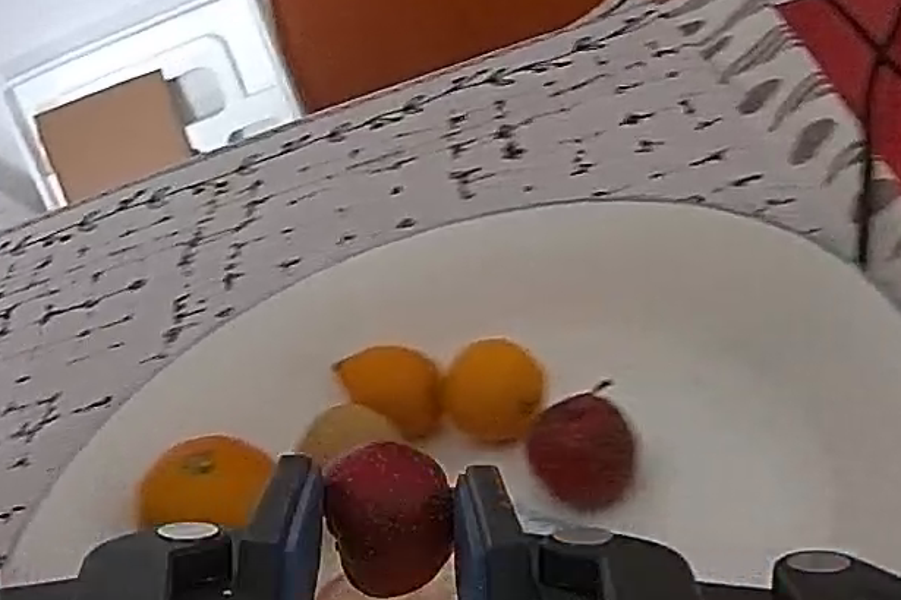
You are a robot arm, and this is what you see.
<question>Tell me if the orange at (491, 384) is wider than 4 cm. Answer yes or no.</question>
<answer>no</answer>
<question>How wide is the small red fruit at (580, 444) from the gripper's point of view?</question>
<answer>Roughly 2.5 cm.</answer>
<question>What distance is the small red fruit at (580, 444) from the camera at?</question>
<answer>Looks like 23.3 cm.</answer>
